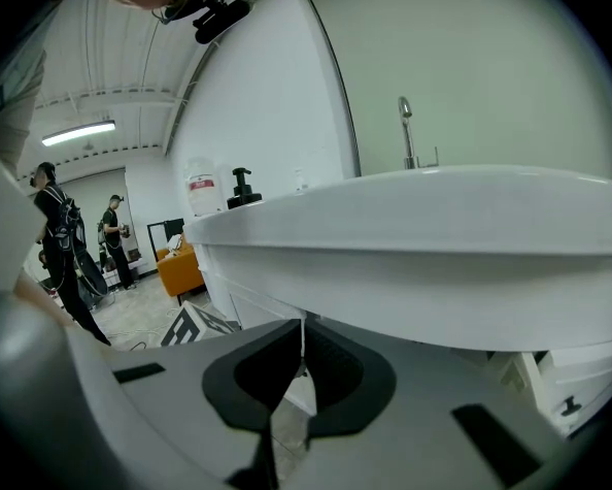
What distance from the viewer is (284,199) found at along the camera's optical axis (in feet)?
0.418

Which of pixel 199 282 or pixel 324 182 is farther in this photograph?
pixel 199 282

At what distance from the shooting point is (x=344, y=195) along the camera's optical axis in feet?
0.319

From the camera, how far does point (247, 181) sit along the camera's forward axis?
96.7cm

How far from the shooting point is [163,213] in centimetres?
269.7

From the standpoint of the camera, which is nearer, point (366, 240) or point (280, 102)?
point (366, 240)

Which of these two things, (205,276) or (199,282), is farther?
(199,282)

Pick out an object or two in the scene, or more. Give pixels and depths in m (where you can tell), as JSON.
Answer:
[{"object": "strip light", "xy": [77, 132]}, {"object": "orange sofa", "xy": [180, 270], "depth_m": 1.366}, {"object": "ribbed ceiling", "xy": [124, 55]}]

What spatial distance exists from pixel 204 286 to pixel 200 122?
198.5 cm

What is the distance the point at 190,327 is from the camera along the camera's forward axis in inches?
4.63

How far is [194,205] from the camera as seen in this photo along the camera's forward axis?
1064mm

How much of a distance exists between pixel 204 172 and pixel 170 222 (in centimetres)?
240.5

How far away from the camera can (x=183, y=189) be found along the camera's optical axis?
2135 mm

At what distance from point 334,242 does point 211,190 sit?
1.308 m

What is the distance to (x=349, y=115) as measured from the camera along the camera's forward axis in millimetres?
605

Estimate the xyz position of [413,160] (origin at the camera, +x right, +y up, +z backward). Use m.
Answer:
(0.311, 0.242, -0.367)

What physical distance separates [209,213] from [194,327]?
1.262m

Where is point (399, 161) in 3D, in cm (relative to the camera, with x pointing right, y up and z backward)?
(39.1, 34.7, -55.3)
